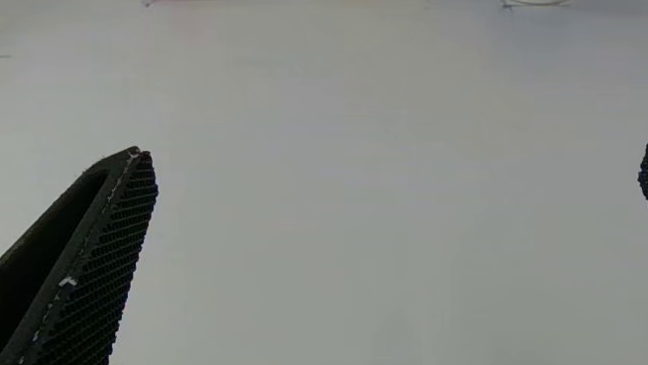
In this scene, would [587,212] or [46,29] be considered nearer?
[587,212]

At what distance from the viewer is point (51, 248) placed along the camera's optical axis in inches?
3.87

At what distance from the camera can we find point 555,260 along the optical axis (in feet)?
0.941

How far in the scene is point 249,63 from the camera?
44.8cm

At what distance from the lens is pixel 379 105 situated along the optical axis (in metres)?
0.398

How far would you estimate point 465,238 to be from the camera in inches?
11.87

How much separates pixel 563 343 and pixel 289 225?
0.444 feet

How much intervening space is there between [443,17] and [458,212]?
0.229m

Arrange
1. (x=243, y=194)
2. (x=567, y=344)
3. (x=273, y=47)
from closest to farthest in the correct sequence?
(x=567, y=344), (x=243, y=194), (x=273, y=47)

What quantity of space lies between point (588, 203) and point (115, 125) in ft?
0.890

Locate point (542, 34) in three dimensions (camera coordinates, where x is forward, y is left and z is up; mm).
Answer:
(465, -160, 108)

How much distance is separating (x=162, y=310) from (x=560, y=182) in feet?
0.678

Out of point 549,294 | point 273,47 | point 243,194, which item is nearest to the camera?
point 549,294

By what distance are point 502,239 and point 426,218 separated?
0.038 metres

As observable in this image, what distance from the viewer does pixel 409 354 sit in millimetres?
252

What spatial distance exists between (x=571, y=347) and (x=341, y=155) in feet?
0.528

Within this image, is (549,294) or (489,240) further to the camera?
(489,240)

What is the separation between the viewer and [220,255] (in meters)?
0.301

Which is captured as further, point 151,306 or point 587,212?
point 587,212

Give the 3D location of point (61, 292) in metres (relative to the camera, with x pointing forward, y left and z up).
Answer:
(0.089, 0.036, -0.015)

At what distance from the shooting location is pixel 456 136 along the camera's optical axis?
0.367 m

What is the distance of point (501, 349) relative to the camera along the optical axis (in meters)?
0.251

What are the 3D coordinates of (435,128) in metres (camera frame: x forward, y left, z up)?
(0.375, -0.065, 0.031)
